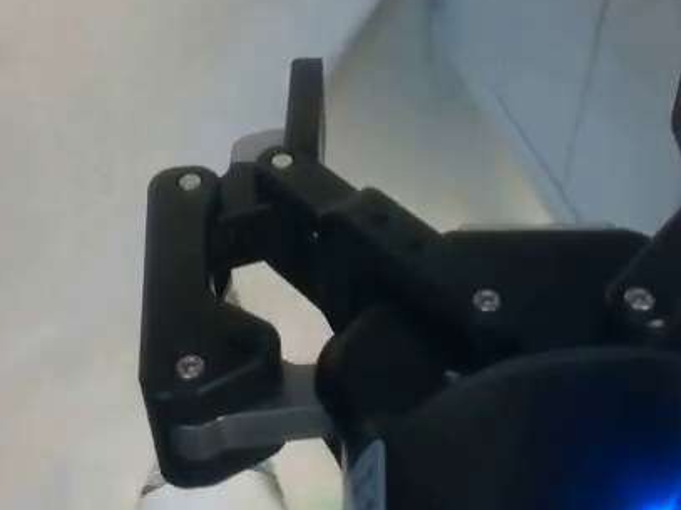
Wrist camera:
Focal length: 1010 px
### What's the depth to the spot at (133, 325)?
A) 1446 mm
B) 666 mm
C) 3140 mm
B

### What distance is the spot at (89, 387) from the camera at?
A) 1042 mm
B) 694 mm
B

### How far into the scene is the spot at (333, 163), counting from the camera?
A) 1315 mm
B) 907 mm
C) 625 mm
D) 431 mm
C

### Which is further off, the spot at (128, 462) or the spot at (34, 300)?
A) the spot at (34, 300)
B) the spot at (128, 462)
B

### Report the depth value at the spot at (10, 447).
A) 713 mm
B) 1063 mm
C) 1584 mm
A

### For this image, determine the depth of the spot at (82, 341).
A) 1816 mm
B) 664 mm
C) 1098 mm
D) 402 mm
B

